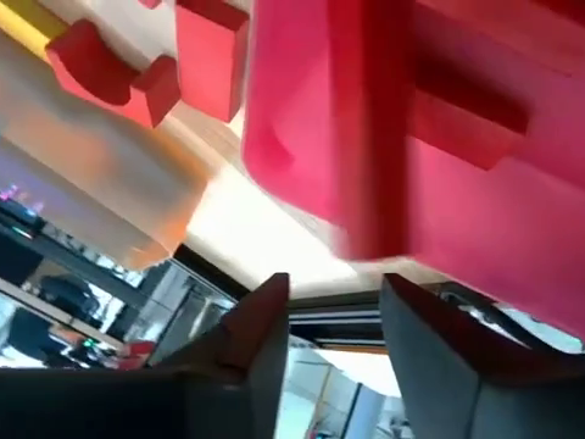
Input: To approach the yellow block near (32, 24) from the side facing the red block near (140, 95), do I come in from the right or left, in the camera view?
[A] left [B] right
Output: [B] right
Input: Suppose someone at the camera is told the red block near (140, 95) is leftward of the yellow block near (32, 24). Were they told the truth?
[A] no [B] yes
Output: [A] no
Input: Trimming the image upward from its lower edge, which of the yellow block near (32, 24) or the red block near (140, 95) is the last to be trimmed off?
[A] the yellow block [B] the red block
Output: [A] the yellow block
